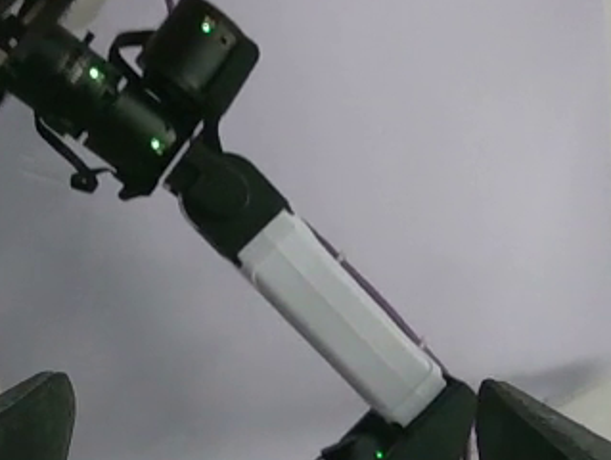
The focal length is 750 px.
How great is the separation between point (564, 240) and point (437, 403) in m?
0.519

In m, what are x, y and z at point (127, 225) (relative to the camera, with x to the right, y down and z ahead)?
(-0.182, -0.004, 0.760)

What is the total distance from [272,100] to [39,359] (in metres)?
0.362

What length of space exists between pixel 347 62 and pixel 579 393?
58.9cm

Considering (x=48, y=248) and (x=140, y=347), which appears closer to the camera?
(x=48, y=248)

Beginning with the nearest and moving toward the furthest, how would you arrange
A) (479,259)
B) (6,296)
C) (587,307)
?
(6,296) < (479,259) < (587,307)

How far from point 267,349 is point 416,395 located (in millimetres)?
339

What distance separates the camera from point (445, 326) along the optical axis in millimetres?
941

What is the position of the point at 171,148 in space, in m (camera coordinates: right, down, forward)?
(-0.091, -0.054, 0.508)

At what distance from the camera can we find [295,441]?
88.9 cm

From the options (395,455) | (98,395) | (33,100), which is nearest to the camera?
(33,100)

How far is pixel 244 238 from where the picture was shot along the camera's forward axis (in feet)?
1.675

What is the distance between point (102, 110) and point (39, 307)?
1.085ft

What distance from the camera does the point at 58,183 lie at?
0.730 meters

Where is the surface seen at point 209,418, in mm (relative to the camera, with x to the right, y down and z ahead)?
(-110, 217, 842)

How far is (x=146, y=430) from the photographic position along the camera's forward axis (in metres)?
0.819

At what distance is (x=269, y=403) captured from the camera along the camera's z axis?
86.4 centimetres

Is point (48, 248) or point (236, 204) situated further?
point (48, 248)

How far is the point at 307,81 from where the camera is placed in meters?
0.799

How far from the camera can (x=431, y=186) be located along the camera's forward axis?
0.883 metres

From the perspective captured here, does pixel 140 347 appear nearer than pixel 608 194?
Yes

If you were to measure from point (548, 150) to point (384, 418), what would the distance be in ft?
1.664

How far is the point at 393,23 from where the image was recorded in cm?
81.6
